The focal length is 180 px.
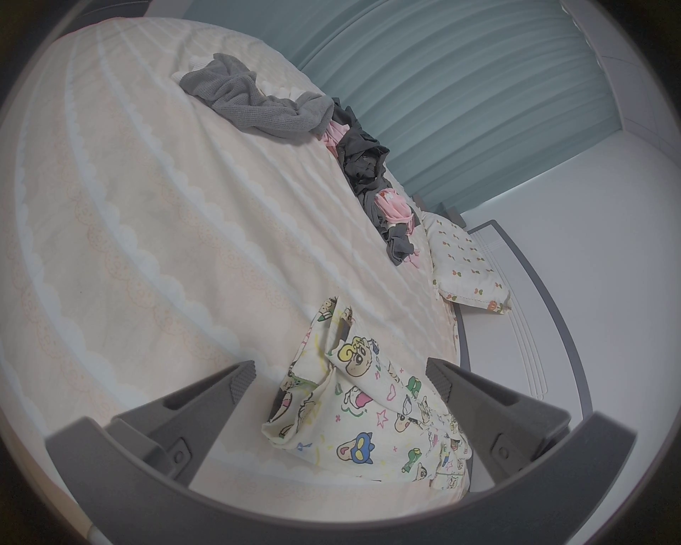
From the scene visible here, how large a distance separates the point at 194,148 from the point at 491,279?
99.7 cm

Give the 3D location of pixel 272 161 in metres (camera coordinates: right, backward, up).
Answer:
(-0.102, -0.246, 0.170)

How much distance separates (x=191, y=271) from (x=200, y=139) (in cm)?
16.7

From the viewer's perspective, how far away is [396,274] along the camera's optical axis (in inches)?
16.30

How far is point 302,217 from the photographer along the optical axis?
0.246m

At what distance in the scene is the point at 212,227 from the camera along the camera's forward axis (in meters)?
0.150

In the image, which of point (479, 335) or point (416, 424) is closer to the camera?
point (416, 424)

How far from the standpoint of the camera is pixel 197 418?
0.045 meters

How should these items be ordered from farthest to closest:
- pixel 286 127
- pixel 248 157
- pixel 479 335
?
1. pixel 479 335
2. pixel 286 127
3. pixel 248 157

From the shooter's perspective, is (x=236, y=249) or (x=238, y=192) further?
(x=238, y=192)

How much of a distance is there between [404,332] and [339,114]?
59.2cm

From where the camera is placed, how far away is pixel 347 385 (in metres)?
0.175

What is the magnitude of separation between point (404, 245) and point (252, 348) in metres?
0.401

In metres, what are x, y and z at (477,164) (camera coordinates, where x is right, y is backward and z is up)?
(1.066, -1.084, 0.838)

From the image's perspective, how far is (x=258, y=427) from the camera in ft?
0.355

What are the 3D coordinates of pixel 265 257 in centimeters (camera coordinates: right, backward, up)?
(-7.6, -18.1, 1.5)

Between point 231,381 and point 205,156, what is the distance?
0.746 feet

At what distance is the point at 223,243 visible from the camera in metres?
0.154

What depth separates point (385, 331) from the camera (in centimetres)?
28.8

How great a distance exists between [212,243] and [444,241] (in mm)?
941

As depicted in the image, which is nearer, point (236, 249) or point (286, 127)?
point (236, 249)

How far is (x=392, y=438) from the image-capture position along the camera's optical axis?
188 millimetres

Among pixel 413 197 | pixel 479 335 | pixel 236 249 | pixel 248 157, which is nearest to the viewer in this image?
pixel 236 249
